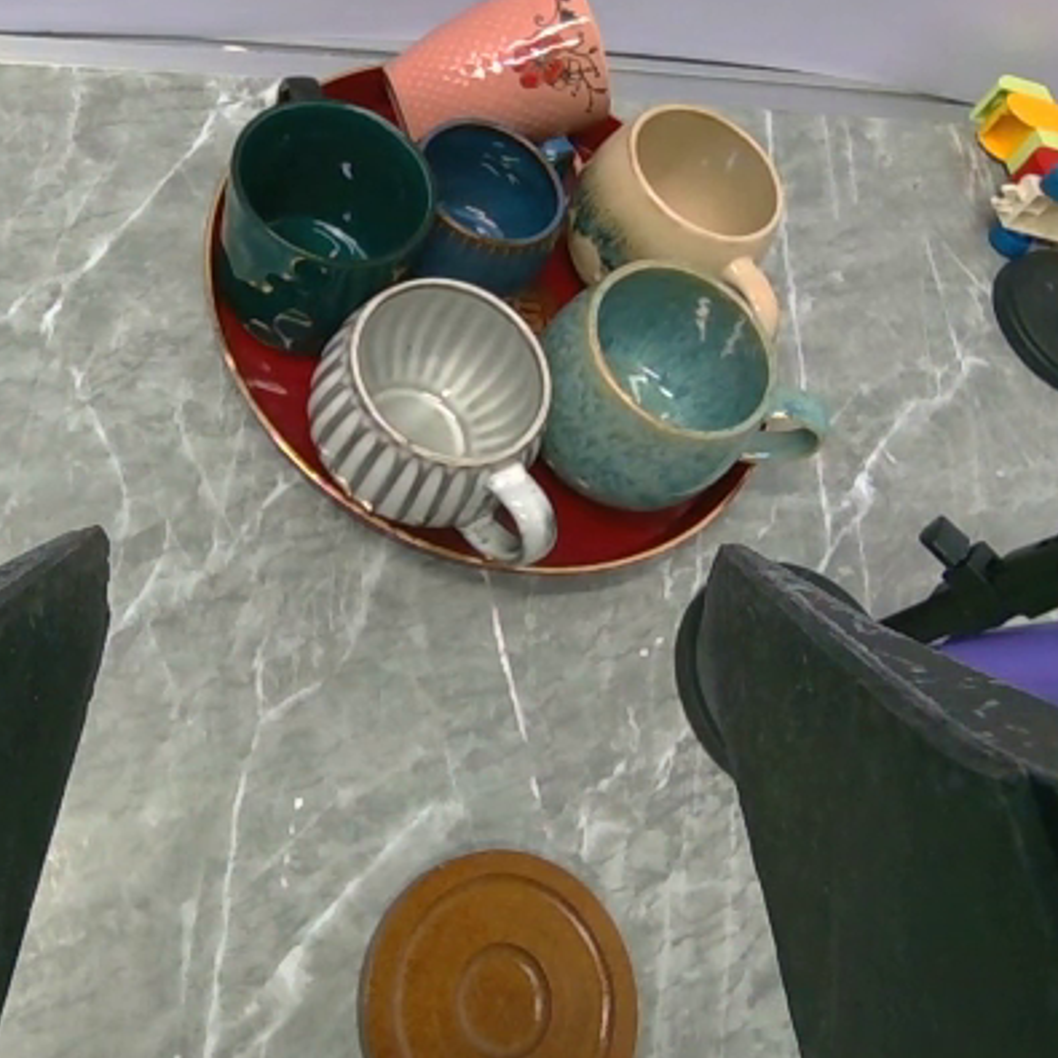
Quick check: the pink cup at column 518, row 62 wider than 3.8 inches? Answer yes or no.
No.

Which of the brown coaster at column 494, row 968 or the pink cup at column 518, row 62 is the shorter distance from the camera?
I'd say the brown coaster.

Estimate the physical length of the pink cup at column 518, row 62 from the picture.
4.1 inches end to end.

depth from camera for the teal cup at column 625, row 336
I'd say 19.7 inches.

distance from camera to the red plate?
It's roughly 19.4 inches from the lens.

